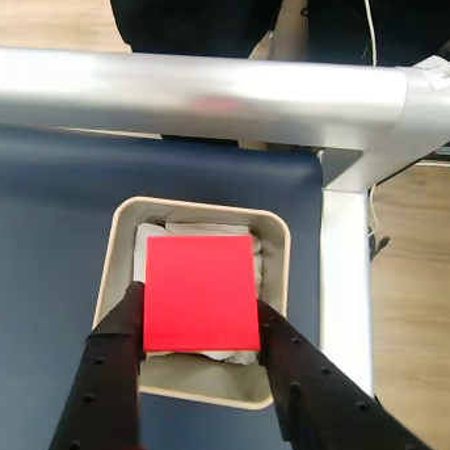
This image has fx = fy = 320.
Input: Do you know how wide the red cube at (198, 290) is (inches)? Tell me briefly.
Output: Best guess: 1.5 inches.
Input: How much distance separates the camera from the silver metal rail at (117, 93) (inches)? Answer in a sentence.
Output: I'd estimate 5.5 inches.
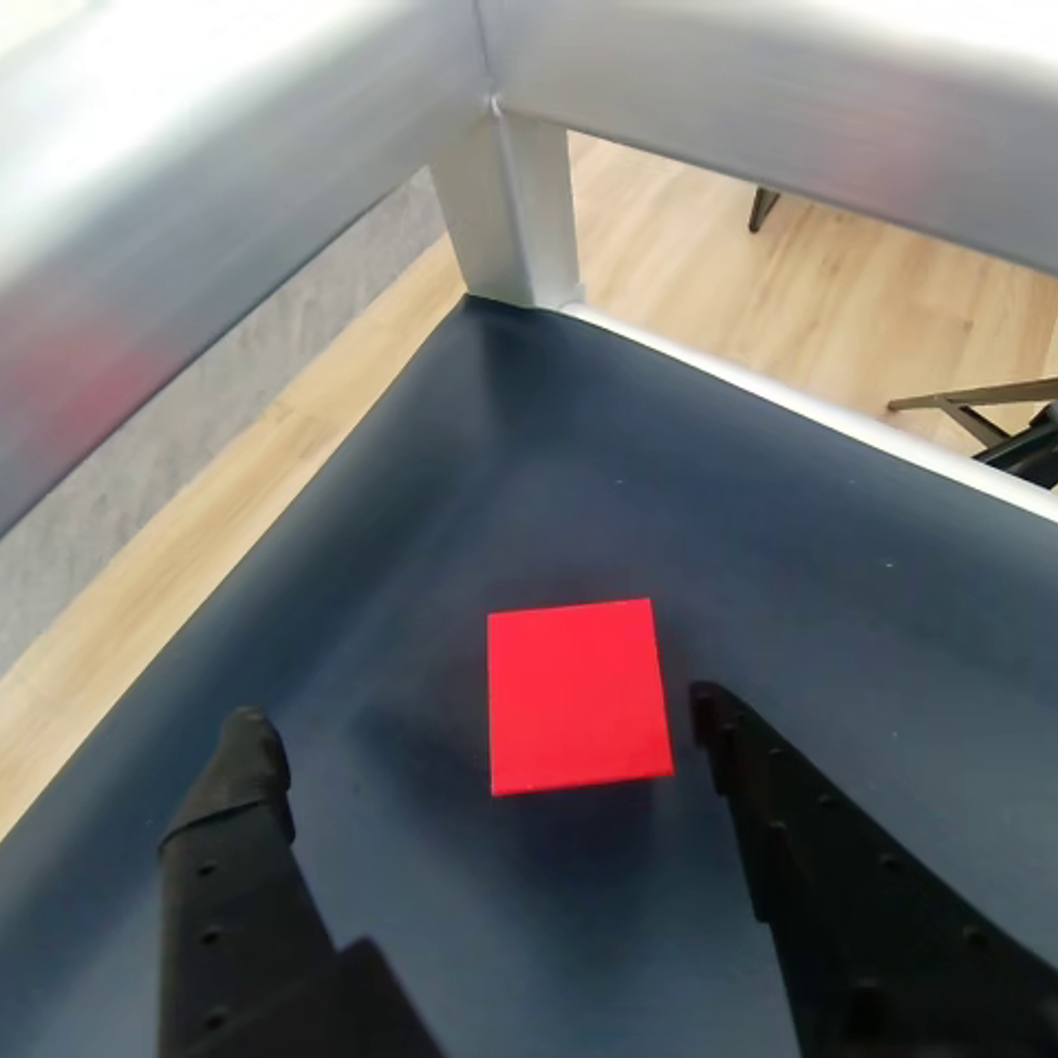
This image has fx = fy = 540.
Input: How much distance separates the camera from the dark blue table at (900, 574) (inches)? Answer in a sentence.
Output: I'd estimate 5.0 inches.
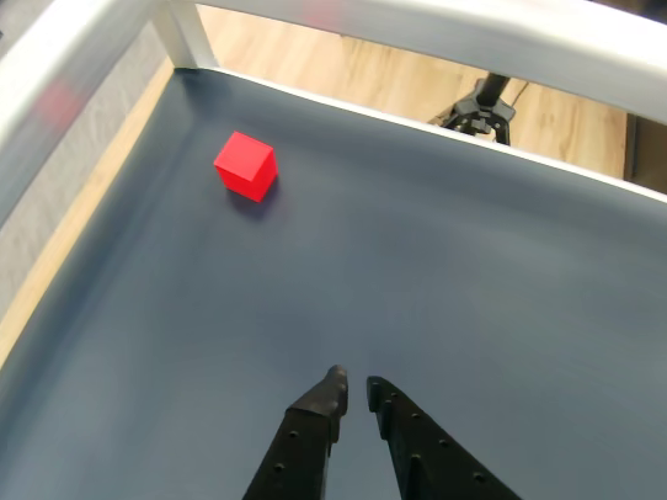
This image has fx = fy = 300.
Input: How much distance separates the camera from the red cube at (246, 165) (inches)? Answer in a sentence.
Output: I'd estimate 8.0 inches.
